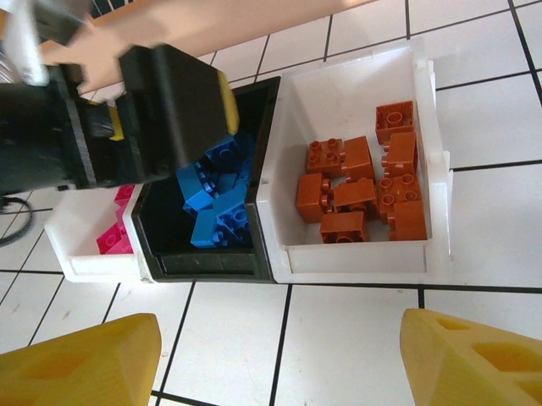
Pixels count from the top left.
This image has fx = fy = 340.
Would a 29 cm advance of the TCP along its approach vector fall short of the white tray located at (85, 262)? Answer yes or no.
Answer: No
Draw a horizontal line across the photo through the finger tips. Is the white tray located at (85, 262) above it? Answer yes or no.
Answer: Yes
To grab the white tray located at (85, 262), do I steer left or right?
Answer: left
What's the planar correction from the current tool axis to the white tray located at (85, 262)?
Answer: Left by 18.9 cm and down by 12.6 cm
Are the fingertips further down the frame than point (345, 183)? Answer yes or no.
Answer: Yes
